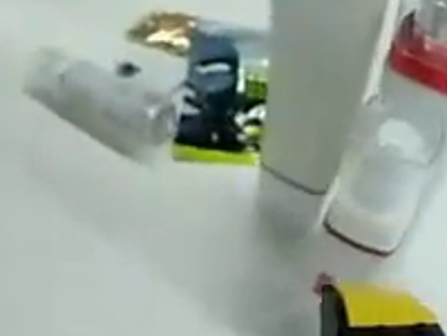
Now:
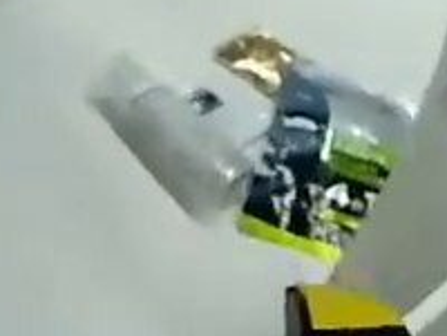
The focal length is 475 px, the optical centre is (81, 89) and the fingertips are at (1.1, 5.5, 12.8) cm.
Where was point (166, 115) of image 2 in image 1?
[90, 81]
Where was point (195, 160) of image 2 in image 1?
[123, 111]
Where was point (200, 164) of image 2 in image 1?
[127, 113]
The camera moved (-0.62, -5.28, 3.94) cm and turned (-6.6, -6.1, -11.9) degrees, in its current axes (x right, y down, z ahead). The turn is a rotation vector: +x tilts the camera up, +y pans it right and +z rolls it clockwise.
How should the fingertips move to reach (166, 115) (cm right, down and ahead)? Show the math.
Same point in image 1: (90, 81)
Lens distortion: small
With the camera's turn undone = (90, 81) rotated by (6.6, 6.1, 11.9) degrees = (148, 33)
Shift in y = 33 − 115 = -82 px
Pixels from centre = 33 − 89 = -56 px
Depth = (focal length × move down − pixels from centre × move ahead) ÷ shift = (475 × (-5.28) − (-56) × 3.94) ÷ (-82) = (-2508 − (-220.64)) ÷ (-82) = -2287.36 ÷ (-82) = 27.9 cm
Right of the camera = (x − centre x) × depth ÷ focal length = (166 − 81) × 27.9 ÷ 475 = 5.0 cm
Down from the camera = (y − centre y) × depth ÷ focal length = (115 − 89) × 27.9 ÷ 475 = 1.5 cm
Offset = (right, down, depth) − fingertips = (5.0, 1.5, 27.9) − (1.1, 5.5, 12.8) = (3.9, -4.0, 15.1) cm
If I closed now, would that point be between the fingertips? no
